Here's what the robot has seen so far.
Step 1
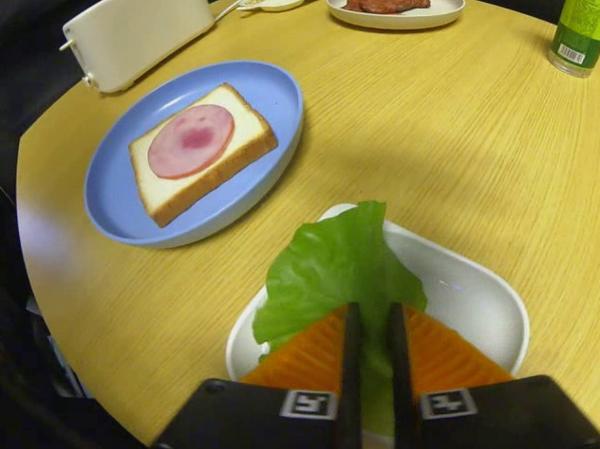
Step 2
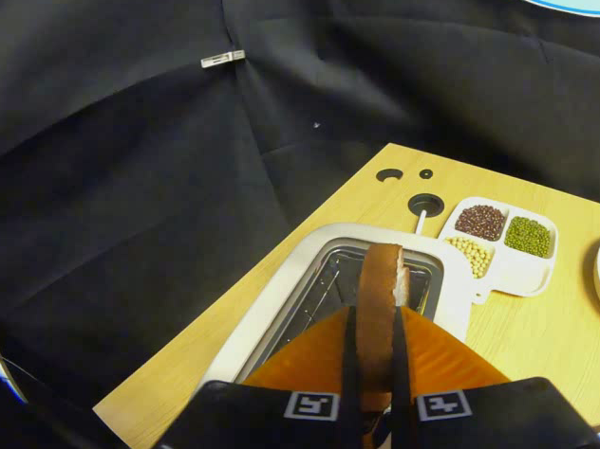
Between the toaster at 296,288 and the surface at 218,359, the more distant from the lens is the toaster at 296,288.
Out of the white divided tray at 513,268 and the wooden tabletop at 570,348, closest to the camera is the wooden tabletop.
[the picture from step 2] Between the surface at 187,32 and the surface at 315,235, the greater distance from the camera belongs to the surface at 187,32.
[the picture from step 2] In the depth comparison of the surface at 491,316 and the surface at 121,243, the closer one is the surface at 491,316.
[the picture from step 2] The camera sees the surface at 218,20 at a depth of 52 centimeters.
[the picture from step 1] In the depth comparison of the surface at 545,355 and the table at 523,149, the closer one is the surface at 545,355.
